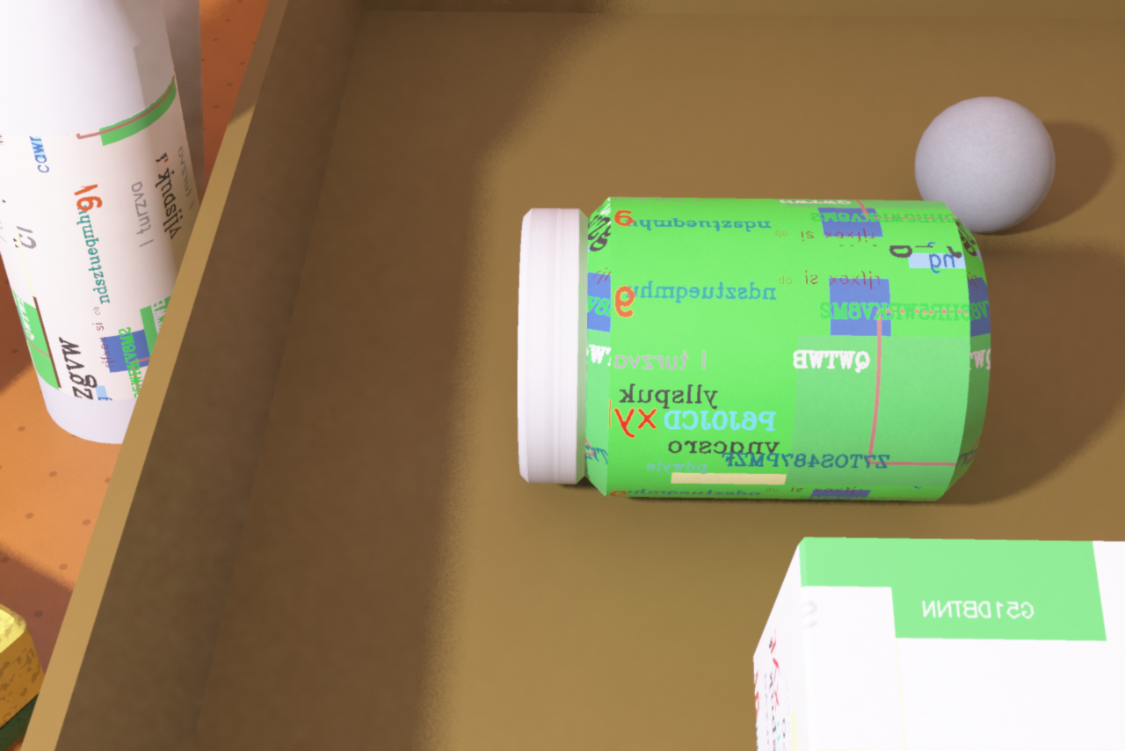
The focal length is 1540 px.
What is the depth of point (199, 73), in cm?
44.5
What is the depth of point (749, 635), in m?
0.346
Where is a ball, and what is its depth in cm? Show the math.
Location: (986, 163)
Endpoints: (930, 124), (1042, 200)
Apparent size = sqrt((1042 - 930)^2 + (200 - 124)^2) = 135 px
Real size ≈ 3.9 cm
Depth = focal length * real size / apparent size = 1540 * 3.9 / 135 = 44.5 cm
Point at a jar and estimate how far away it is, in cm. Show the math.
Location: (751, 348)
Endpoints: (518, 345), (989, 351)
Apparent size = sqrt((989 - 518)^2 + (351 - 345)^2) = 471 px
Real size ≈ 10.2 cm
Depth = focal length * real size / apparent size = 1540 * 10.2 / 471 = 33.4 cm
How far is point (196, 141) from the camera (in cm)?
45.3
